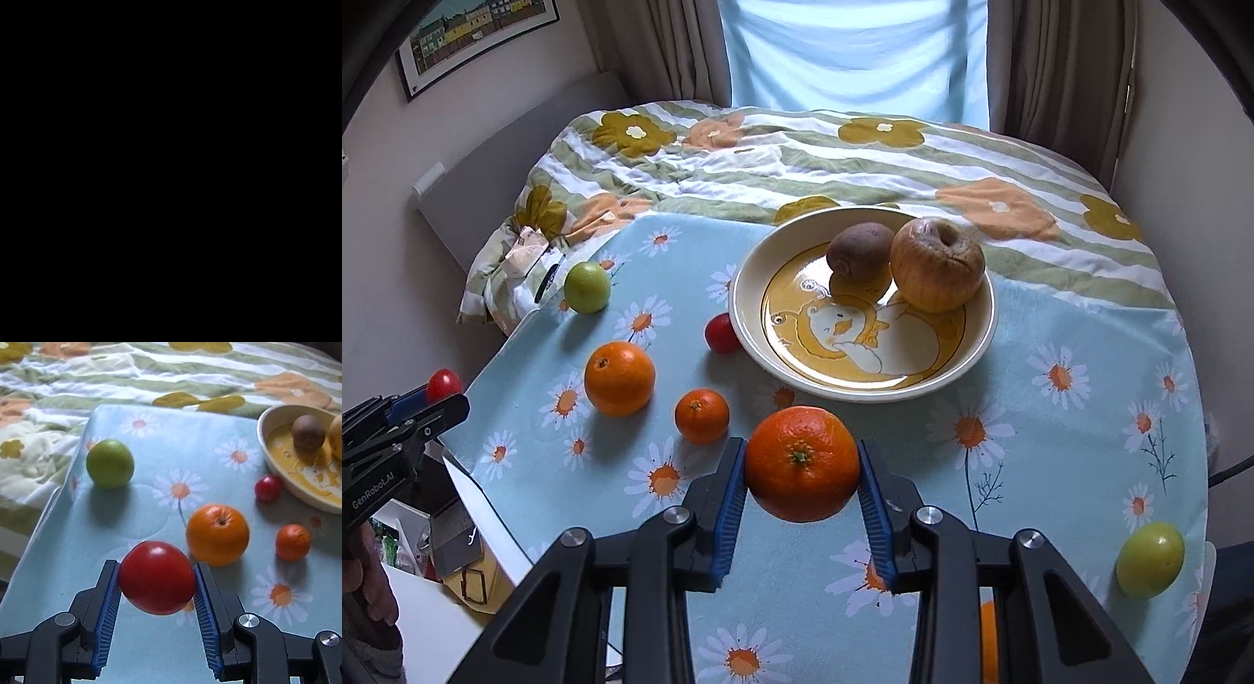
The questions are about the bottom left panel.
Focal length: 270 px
Could you tell me whether the red tomato at [157, 582] would fit into a gap 3 inches wide? (Y/N) Answer: Y
What's nearer the camera in this picture, the daisy-print tablecloth at [314, 626] or the red tomato at [157, 582]? Answer: the red tomato
